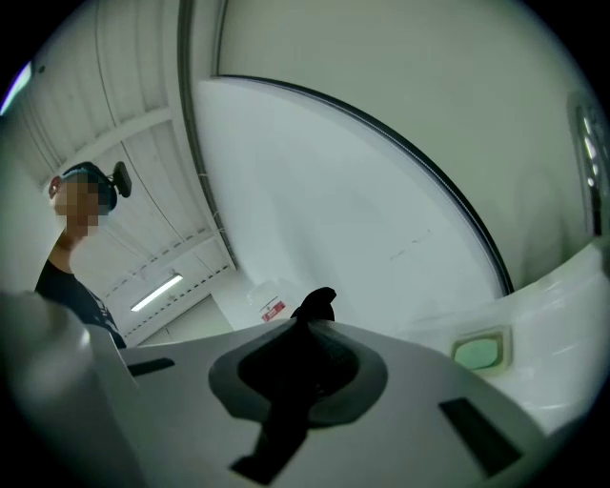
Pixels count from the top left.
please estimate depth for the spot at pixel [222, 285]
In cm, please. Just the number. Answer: 353.9
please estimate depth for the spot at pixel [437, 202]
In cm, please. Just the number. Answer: 17.8
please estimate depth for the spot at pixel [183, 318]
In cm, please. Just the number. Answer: 299.3
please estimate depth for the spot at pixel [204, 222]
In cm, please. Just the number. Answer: 206.0
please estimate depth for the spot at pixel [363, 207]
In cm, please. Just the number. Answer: 28.7
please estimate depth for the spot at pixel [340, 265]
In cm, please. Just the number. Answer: 44.6
